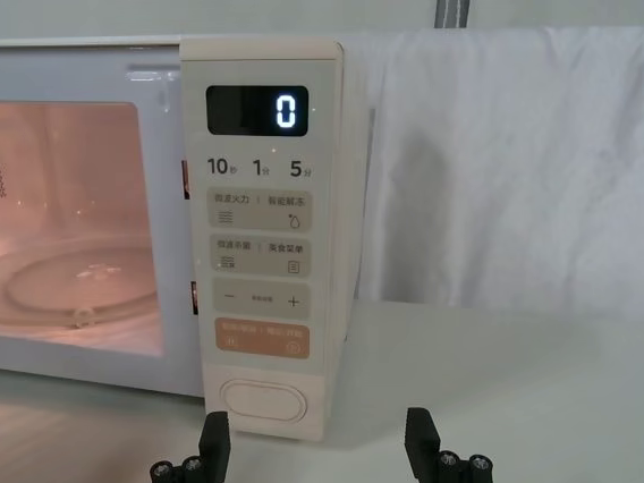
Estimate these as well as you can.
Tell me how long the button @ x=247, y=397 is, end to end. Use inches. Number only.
2.3

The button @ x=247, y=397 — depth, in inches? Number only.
11.5

